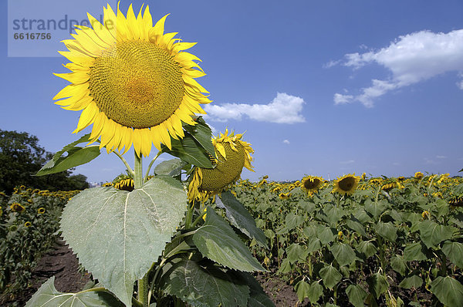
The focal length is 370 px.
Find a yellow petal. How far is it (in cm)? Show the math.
Location: (78, 58)
Endpoints: (58, 52), (92, 62)
Apparent size = √((92 - 58)² + (62 - 52)²) = 35 px
Actual size ≈ 6.2 cm
Depth = focal length · actual size / apparent size = 370 · 6.2 / 35 = 65.5 cm
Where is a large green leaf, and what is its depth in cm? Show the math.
Location: (224, 244)
Endpoints: (202, 225), (264, 270)
Apparent size = √((264 - 202)² + (270 - 225)²) = 77 px
Actual size ≈ 13.9 cm
Depth = focal length · actual size / apparent size = 370 · 13.9 / 77 = 66.8 cm
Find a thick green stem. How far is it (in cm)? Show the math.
Location: (138, 173)
Endpoints: (136, 153), (138, 188)
Apparent size = √((138 - 136)² + (188 - 153)²) = 35 px
Actual size ≈ 6.4 cm
Depth = focal length · actual size / apparent size = 370 · 6.4 / 35 = 67.7 cm
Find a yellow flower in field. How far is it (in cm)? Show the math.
Location: (130, 82)
Endpoints: (76, 28), (183, 133)
Apparent size = √((183 - 76)² + (133 - 28)²) = 150 px
Actual size ≈ 25.9 cm
Depth = focal length · actual size / apparent size = 370 · 25.9 / 150 = 63.9 cm
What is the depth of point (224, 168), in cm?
88.8
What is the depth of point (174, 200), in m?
0.582
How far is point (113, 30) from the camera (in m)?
0.636
